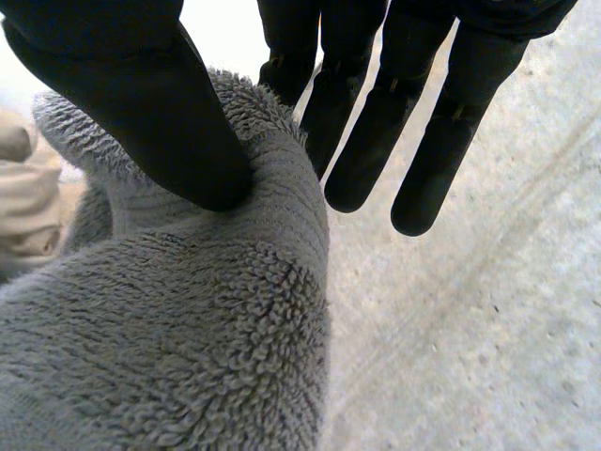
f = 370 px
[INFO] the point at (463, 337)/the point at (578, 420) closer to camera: point at (578, 420)
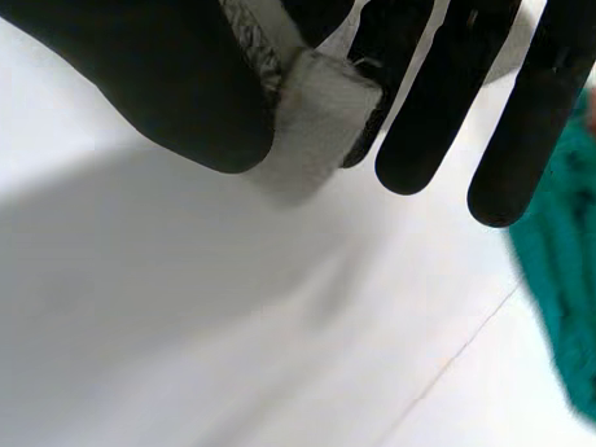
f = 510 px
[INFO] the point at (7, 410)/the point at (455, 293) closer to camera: point at (7, 410)
